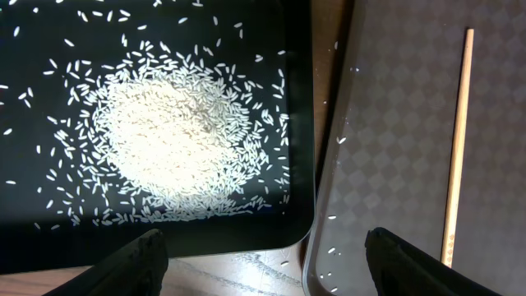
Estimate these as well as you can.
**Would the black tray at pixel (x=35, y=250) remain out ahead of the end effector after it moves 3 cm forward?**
Yes.

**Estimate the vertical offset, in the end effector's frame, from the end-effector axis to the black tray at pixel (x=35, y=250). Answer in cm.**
Move 7.9 cm down.

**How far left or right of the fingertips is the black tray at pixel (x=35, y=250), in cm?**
Looks like 16.6 cm to the left.

